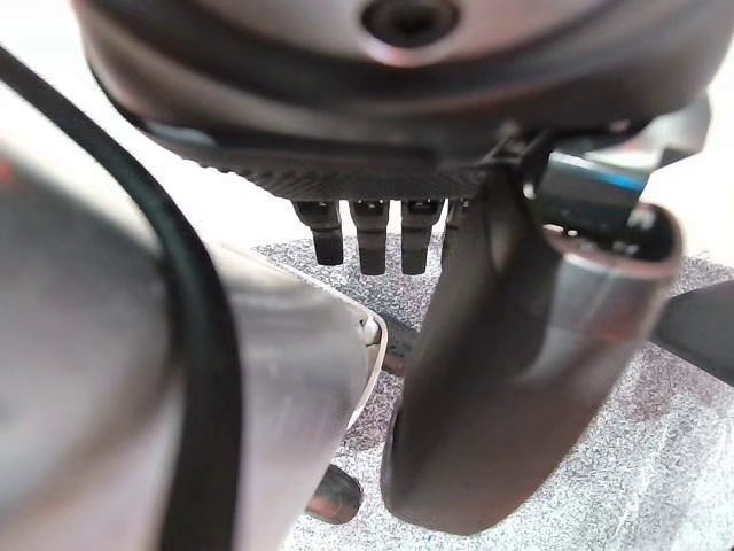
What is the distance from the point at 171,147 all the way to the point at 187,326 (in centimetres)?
4.8

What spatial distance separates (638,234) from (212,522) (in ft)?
0.33

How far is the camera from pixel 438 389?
0.08 m

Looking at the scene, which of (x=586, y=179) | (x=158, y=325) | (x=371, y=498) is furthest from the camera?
(x=371, y=498)

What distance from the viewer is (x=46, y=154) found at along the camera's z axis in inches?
4.22

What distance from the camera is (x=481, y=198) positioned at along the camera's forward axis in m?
0.07

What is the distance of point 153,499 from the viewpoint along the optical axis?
67 mm

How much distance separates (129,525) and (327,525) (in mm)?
532

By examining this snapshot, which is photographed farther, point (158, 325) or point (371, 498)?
point (371, 498)

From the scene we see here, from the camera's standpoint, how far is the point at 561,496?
521mm

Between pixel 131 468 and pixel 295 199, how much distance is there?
70 mm

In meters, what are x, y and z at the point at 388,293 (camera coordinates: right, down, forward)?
(0.006, 0.004, 0.522)

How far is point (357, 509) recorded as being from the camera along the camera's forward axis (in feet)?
1.59

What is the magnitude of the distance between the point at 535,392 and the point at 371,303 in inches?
17.97

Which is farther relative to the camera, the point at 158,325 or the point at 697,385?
the point at 697,385

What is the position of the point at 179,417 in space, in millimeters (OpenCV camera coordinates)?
(-44, 27, 75)

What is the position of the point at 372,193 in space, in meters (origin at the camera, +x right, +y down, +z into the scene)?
(-0.003, -0.023, 0.083)

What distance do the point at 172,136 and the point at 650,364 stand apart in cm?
66.5

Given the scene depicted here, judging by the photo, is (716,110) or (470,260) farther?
(716,110)

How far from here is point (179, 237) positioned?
104 mm

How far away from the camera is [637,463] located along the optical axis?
532mm

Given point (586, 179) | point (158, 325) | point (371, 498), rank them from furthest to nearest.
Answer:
point (371, 498) → point (158, 325) → point (586, 179)

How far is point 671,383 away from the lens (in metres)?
0.54
